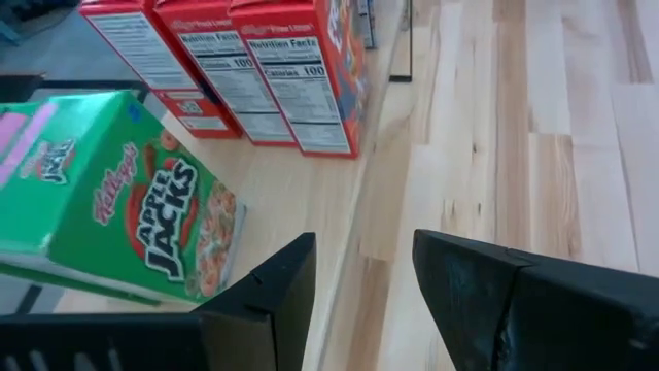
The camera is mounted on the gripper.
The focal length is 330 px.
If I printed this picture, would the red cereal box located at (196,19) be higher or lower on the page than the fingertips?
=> Higher
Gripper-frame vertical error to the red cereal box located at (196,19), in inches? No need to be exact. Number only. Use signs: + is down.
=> -3
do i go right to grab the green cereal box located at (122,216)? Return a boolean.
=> False
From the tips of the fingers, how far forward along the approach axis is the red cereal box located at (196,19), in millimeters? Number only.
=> 91
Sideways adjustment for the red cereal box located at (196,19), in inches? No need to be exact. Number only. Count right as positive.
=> -3
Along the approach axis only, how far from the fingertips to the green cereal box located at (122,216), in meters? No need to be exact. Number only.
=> 0.04
